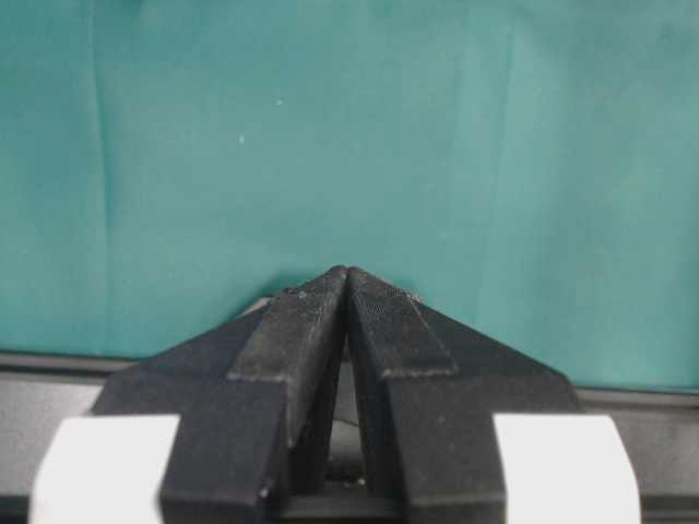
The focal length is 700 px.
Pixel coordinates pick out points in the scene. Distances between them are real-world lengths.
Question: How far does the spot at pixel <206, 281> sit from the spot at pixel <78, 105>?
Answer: about 132 mm

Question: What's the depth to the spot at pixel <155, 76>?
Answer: about 410 mm

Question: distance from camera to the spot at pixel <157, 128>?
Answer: about 419 mm

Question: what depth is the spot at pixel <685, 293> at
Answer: about 451 mm

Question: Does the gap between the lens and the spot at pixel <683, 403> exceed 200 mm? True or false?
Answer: true

